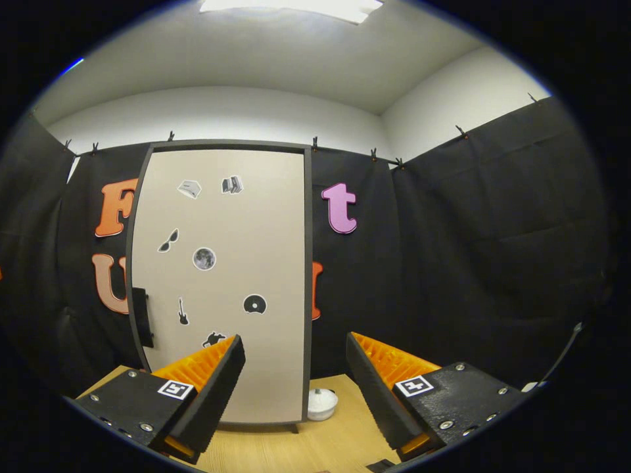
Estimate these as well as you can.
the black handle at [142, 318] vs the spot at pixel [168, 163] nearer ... black handle at [142, 318]
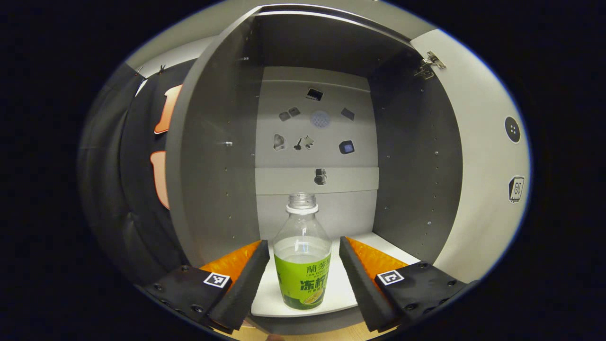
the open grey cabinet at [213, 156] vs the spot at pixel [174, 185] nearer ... spot at pixel [174, 185]
